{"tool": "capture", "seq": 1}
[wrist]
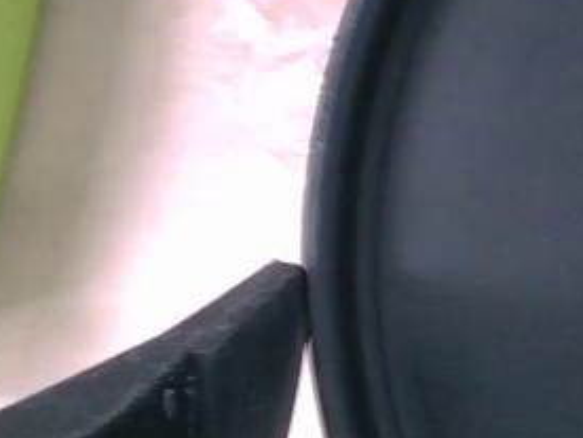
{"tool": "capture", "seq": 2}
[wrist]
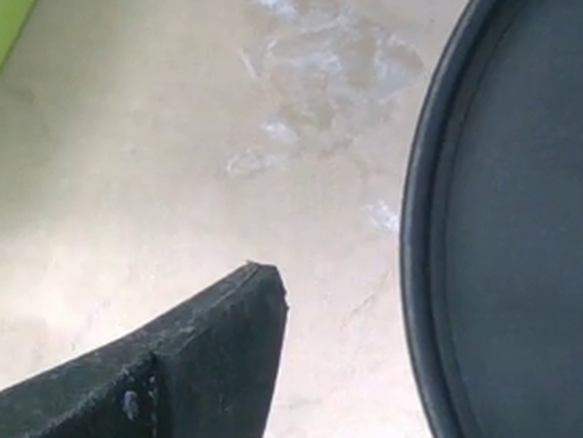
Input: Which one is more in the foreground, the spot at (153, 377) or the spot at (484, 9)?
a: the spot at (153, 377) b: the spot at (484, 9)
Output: a: the spot at (153, 377)
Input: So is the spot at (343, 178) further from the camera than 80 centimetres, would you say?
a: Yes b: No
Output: b: No
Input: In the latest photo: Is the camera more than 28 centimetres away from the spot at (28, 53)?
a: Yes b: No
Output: a: Yes
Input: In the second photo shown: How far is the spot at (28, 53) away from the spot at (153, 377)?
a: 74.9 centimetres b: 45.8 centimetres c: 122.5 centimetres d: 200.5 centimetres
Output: b: 45.8 centimetres
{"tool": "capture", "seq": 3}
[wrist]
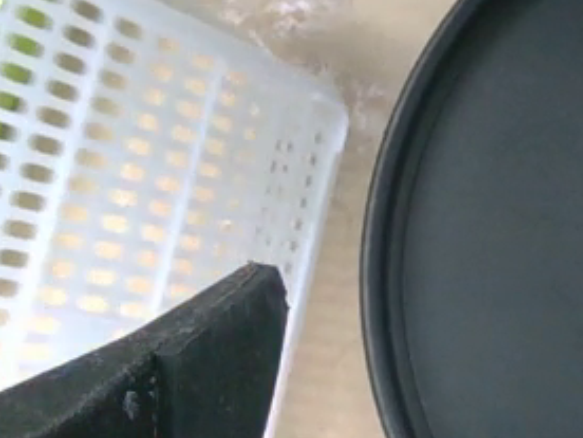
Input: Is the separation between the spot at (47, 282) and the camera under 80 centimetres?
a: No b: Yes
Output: b: Yes
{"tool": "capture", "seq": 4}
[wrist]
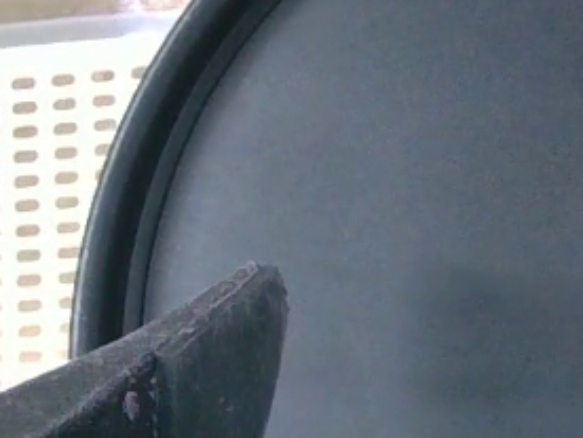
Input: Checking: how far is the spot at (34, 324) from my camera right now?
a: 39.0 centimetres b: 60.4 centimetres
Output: a: 39.0 centimetres
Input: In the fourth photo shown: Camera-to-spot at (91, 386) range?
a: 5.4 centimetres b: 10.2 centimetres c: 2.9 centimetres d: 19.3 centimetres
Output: b: 10.2 centimetres
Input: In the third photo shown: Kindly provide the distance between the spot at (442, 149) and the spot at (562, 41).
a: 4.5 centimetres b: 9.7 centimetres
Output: a: 4.5 centimetres
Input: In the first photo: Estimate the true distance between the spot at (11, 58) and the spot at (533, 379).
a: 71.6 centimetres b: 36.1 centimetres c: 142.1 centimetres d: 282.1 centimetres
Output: b: 36.1 centimetres
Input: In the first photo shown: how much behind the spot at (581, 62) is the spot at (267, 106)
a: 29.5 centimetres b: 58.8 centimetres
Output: a: 29.5 centimetres
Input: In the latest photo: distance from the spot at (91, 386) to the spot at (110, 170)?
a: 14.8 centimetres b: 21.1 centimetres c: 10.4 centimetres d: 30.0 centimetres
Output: c: 10.4 centimetres
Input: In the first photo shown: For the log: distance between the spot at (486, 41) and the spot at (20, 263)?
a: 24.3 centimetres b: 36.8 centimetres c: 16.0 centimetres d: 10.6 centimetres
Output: b: 36.8 centimetres
